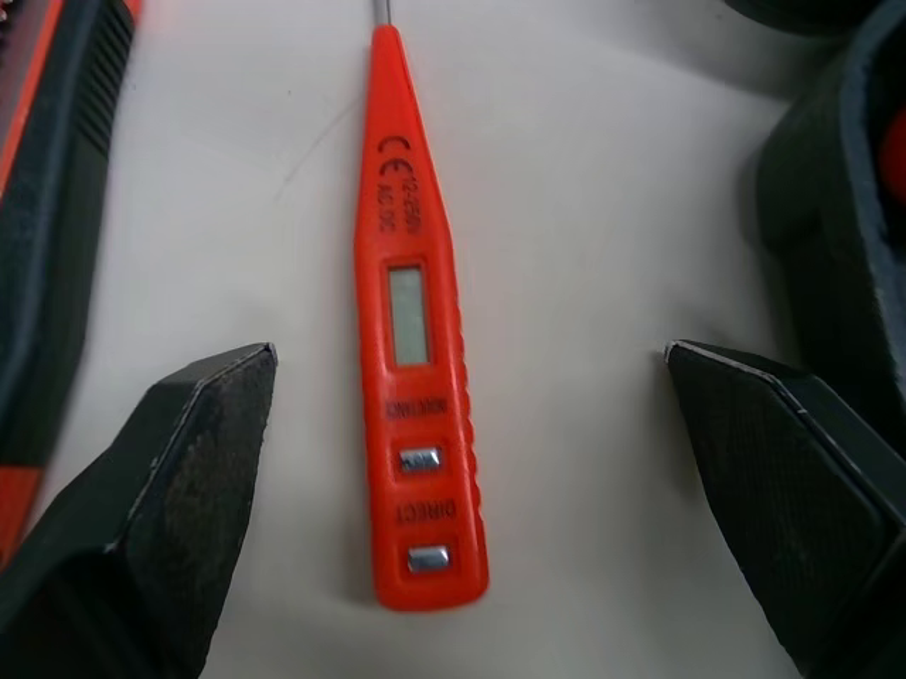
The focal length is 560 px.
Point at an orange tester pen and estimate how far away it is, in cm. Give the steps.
Position in the image: (414, 340)
Endpoints: (358, 310), (457, 300)
Size in pixels = √((457 - 358)² + (310 - 300)²) = 100 px
True size ≈ 1.7 cm
Distance = focal length × true size / size in pixels = 560 × 1.7 / 100 = 9.5 cm
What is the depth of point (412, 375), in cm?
9.1
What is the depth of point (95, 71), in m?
0.10
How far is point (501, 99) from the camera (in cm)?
11.2
